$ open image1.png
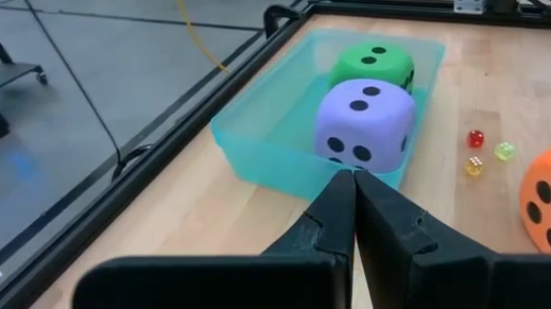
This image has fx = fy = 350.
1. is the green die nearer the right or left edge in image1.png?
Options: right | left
right
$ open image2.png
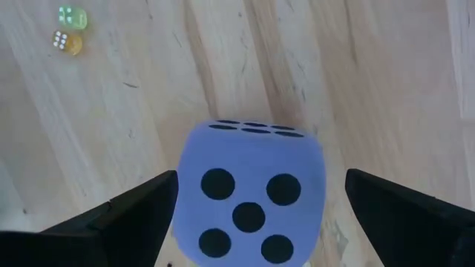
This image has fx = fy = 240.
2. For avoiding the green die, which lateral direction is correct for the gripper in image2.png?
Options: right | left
right
